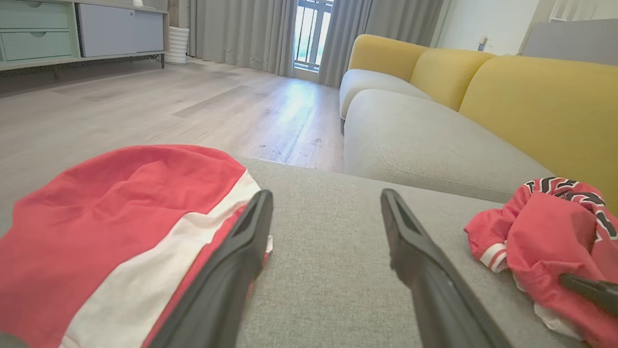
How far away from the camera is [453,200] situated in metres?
0.398

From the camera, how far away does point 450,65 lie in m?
1.738

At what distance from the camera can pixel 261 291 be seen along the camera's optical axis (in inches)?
8.17

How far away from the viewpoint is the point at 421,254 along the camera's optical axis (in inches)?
2.86

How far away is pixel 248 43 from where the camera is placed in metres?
3.488

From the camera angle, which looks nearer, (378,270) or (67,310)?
(67,310)

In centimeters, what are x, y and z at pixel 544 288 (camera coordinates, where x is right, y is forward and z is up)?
(19.2, 20.8, -9.4)

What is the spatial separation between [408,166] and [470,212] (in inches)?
9.52

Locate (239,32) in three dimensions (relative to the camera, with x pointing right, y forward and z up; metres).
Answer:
(-0.853, 3.441, 1.739)

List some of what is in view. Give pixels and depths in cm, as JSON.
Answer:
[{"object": "striped garment", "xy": [103, 226], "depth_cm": 20.3}, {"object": "jersey", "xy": [550, 226], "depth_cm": 23.8}]

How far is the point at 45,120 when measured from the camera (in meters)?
1.261

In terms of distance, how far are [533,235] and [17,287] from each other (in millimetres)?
377

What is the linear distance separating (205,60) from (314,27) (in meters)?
1.428

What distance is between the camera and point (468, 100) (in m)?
1.445

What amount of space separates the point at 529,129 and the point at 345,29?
2859mm

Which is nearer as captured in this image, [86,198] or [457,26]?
[86,198]

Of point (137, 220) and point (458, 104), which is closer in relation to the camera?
point (137, 220)

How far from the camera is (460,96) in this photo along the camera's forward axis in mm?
1551
